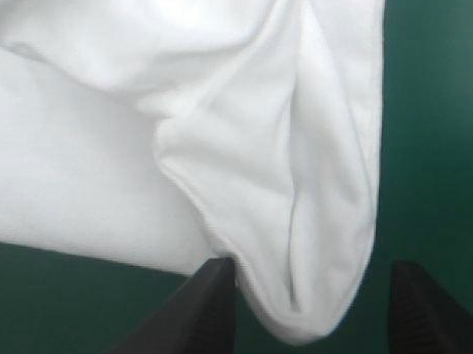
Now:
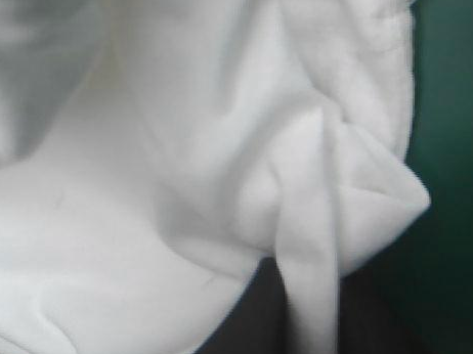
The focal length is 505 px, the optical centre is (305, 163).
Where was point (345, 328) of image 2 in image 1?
on the gripper
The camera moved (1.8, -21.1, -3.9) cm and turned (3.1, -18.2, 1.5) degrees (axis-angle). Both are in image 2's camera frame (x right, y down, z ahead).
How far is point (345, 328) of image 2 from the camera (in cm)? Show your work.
Match in image 1: it moves with the camera, so can't triangulate
Depth ~ 9.4 cm
